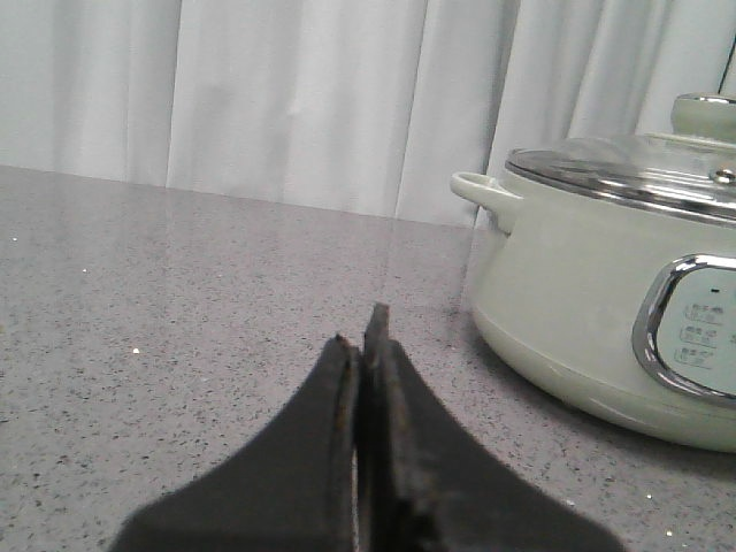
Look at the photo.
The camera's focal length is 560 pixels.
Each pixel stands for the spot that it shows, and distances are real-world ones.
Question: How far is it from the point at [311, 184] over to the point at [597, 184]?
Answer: 528 mm

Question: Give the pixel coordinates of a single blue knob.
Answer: no single blue knob in view

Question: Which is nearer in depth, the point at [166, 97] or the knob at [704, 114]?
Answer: the knob at [704, 114]

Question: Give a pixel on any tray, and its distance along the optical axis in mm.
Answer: not in the image

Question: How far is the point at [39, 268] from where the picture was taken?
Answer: 450 mm

